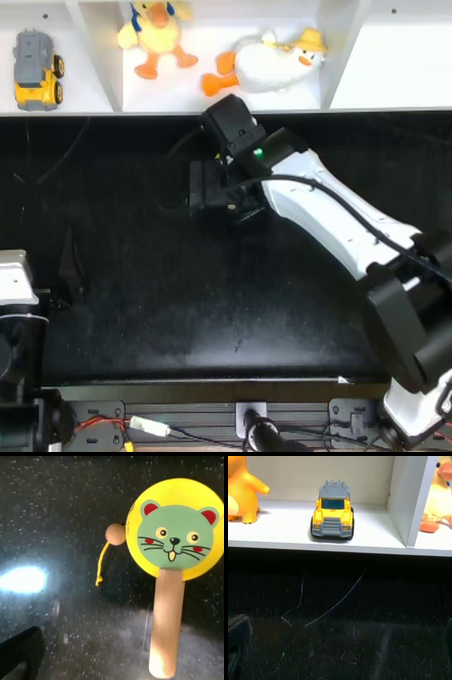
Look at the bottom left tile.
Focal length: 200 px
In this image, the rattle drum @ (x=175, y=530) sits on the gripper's right.
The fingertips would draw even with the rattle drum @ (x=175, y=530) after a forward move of two centimetres.
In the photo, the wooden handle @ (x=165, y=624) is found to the right of the gripper.
